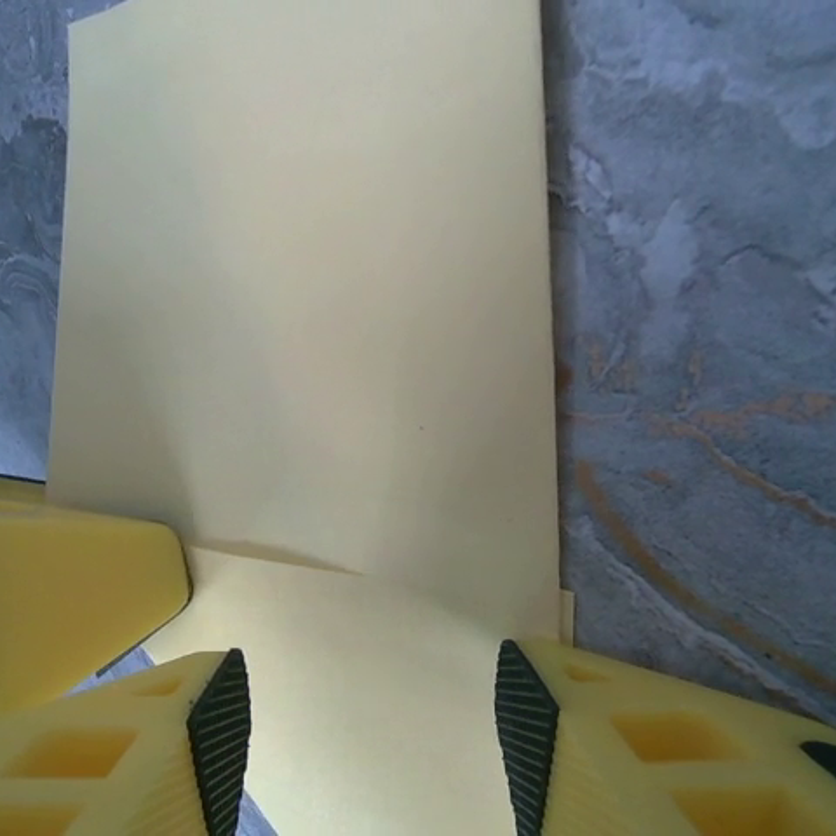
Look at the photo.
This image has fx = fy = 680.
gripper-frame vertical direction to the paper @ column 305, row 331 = up
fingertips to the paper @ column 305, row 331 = 5.2 centimetres
